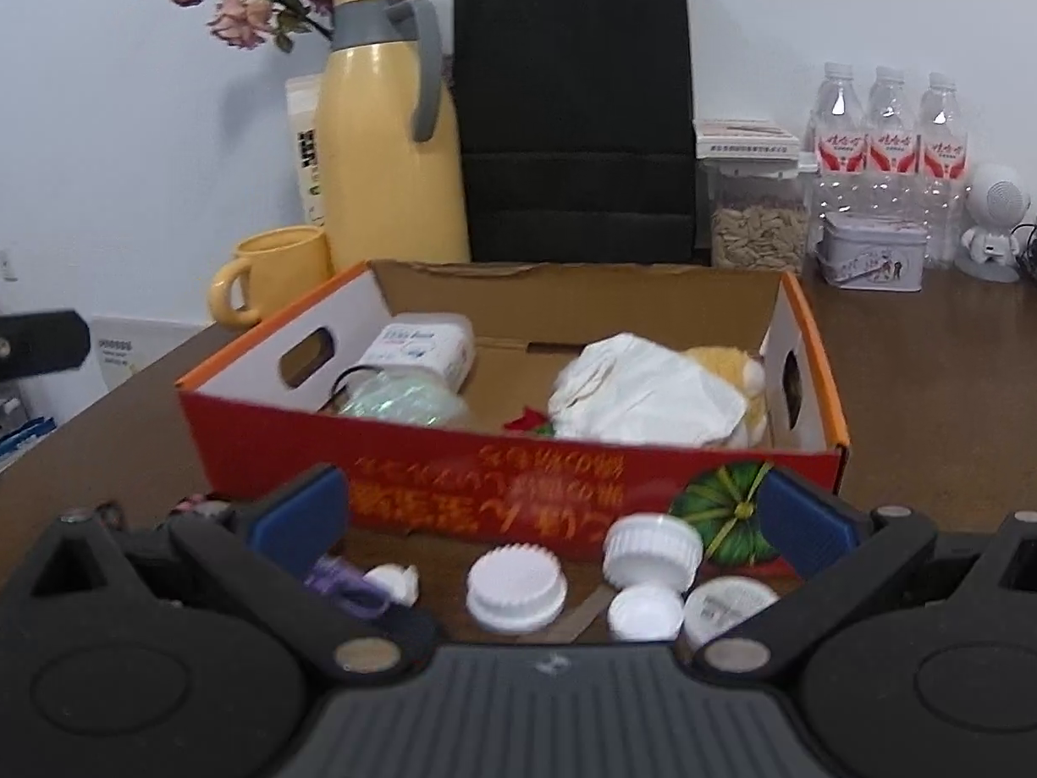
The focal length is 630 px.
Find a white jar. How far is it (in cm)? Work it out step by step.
Pixel: (422, 347)
Opposite edges: (380, 332), (474, 359)
Span in pixels = √((474 − 380)² + (359 − 332)²) = 98 px
Real span ≈ 6.7 cm
Distance from the camera = focal length × real span ÷ span in pixels = 630 × 6.7 ÷ 98 = 43.1 cm
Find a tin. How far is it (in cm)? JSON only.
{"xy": [874, 262], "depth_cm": 57.0}
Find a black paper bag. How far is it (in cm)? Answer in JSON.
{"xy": [575, 109], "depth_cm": 62.0}
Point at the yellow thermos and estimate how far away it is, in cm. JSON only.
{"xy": [393, 143], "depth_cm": 52.8}
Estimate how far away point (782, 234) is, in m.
0.591
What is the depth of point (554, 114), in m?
0.628
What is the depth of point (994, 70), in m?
0.570
